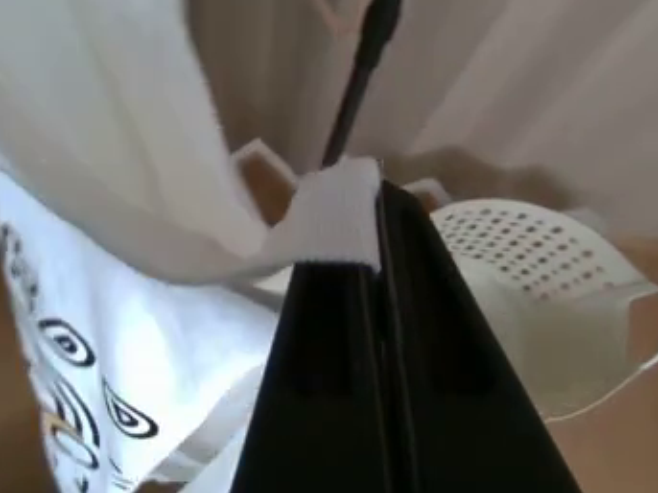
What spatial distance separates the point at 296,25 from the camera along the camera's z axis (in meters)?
1.035

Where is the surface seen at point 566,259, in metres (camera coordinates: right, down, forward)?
(0.463, 0.025, 1.221)

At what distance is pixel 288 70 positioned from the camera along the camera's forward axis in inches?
45.64

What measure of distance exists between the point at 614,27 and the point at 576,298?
54.0cm

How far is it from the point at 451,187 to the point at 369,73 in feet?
2.784

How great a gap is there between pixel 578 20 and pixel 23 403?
117.4 cm

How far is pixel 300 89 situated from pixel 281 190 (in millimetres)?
315

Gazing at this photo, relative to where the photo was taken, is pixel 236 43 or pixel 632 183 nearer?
pixel 236 43

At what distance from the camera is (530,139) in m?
1.215

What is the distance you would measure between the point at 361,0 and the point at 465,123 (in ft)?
1.280

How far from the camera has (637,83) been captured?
1009 millimetres

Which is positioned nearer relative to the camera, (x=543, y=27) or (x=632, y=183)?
(x=543, y=27)

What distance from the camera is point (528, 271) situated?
1314 mm

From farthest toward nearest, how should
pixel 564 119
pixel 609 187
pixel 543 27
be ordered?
1. pixel 609 187
2. pixel 564 119
3. pixel 543 27

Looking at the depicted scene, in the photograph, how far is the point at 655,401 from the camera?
1420 mm

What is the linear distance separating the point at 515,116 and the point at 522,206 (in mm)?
169

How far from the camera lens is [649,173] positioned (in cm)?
126.6

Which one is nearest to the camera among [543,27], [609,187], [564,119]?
[543,27]

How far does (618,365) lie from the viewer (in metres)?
1.093

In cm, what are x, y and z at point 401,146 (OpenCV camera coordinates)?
(15.4, -21.1, 131.2)

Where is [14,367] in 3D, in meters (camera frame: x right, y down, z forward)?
(-0.611, 0.235, 1.208)

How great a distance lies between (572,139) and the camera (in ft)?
3.914

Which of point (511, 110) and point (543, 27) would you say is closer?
point (543, 27)
